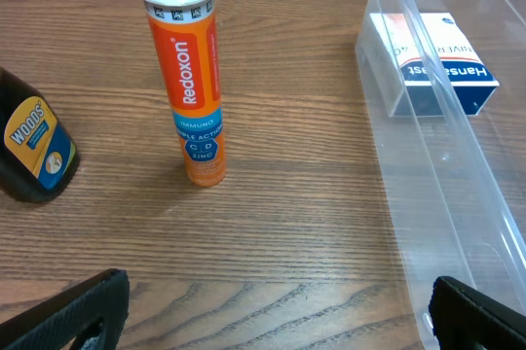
Q: If a divider were set up midway between the small dark bottle at (20, 149) and the orange Redoxon tube at (181, 18), which compartment would the small dark bottle at (20, 149) end up in, from the camera's view: right or left?
A: left
Q: Someone directly behind the camera, looking where it looks, wants to face the small dark bottle at (20, 149). Should they turn left or right?
A: left
